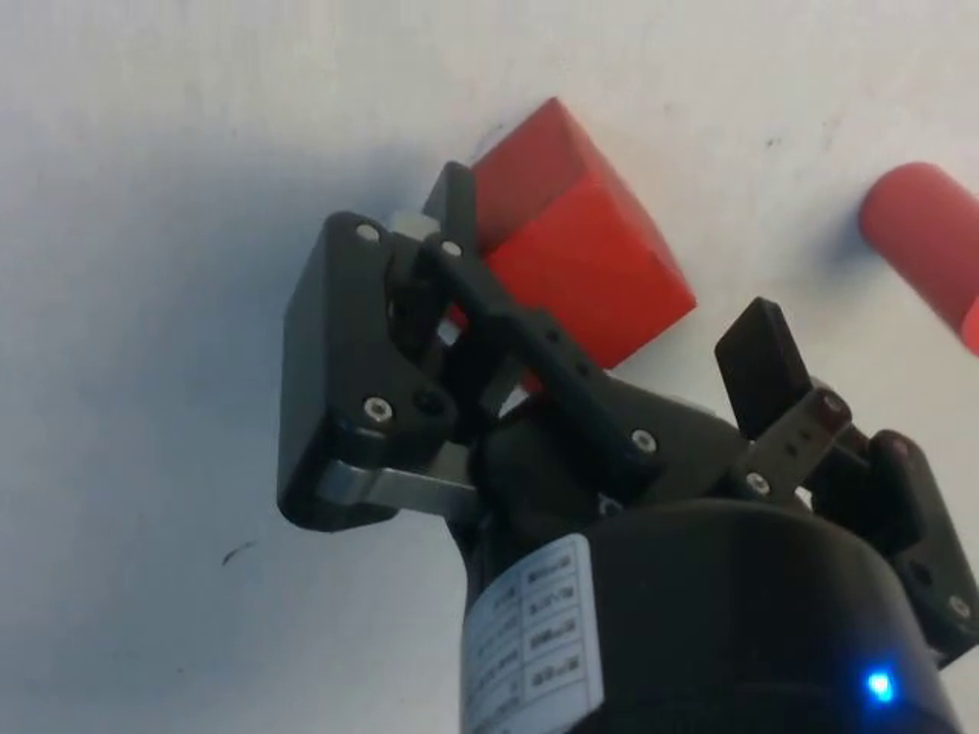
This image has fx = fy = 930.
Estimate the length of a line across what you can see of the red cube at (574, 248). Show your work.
Real span ~ 6.8 cm
Edges: (496, 144), (646, 342)
Apparent span = sqrt((646 - 496)**2 + (342 - 144)**2) = 248 px
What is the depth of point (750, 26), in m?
0.245
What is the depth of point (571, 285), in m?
0.227
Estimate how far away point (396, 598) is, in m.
0.363
